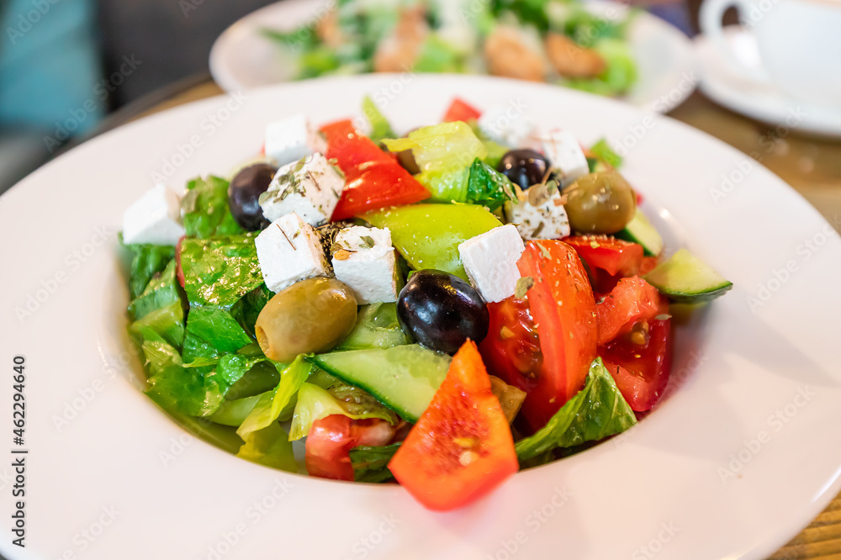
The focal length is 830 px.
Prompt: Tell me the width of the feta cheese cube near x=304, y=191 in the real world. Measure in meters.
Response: It measures about 0.018 m.

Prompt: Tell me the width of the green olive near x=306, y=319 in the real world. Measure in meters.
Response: It measures about 0.017 m.

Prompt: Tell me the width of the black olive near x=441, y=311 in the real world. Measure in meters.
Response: It measures about 0.018 m.

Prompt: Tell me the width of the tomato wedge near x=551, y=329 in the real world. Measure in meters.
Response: It measures about 0.025 m.

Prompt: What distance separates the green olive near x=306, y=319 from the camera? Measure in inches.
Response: It's 7.6 in away.

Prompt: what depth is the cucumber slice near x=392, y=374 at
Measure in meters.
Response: Roughly 0.190 m from the viewpoint.

